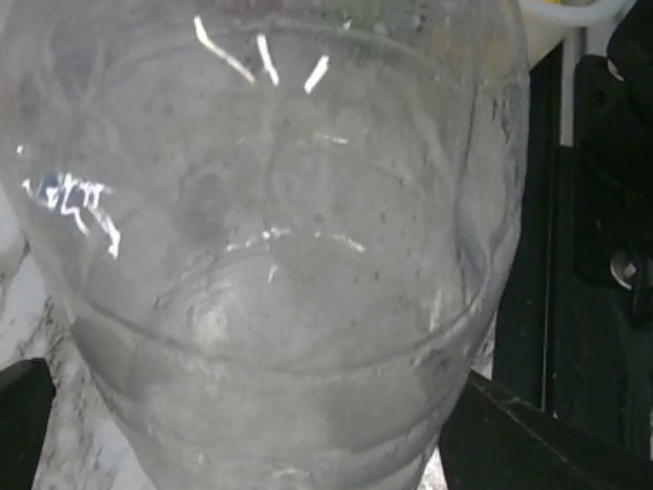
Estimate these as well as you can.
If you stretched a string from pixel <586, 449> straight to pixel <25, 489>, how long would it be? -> 103 mm
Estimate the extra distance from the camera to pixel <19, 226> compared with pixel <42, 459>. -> 69 mm
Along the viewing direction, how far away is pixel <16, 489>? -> 123 mm
